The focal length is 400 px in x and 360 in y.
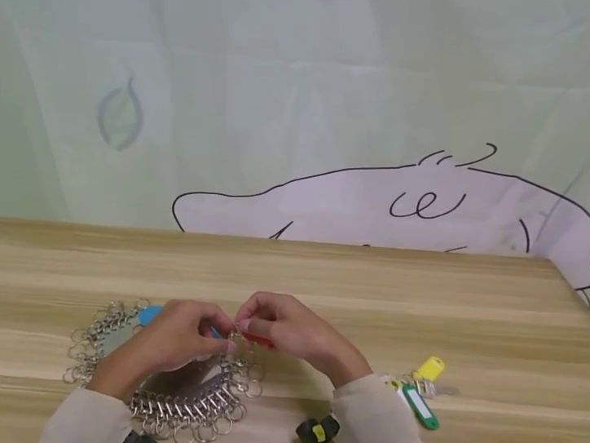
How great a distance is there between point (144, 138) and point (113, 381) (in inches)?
14.31

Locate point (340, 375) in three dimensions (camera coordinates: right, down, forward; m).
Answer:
(0.044, 0.173, 0.421)

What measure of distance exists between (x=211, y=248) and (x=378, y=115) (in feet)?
1.116

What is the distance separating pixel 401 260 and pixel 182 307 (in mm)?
418

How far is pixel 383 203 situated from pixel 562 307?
32.2 centimetres

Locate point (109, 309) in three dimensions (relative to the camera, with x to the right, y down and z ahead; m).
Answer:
(-0.256, 0.135, 0.520)

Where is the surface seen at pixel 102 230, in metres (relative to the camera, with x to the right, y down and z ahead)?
(-0.325, 0.017, 0.633)

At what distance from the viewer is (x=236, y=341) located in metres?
0.492

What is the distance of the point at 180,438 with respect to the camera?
422 mm

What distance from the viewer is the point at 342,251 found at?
712 mm

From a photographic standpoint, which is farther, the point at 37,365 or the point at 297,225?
the point at 297,225

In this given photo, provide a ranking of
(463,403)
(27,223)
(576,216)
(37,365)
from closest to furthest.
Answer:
(37,365)
(463,403)
(27,223)
(576,216)

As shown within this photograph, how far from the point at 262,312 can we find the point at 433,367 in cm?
24.4

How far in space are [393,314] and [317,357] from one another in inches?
9.04

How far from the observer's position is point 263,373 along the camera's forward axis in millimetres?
503

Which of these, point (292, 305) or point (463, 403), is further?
point (463, 403)

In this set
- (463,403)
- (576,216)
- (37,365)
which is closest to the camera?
(37,365)

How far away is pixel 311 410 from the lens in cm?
48.4

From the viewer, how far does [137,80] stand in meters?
0.494

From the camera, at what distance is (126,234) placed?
0.638 meters

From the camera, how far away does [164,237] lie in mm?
657

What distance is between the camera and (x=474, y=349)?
606 millimetres

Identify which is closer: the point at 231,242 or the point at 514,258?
the point at 231,242
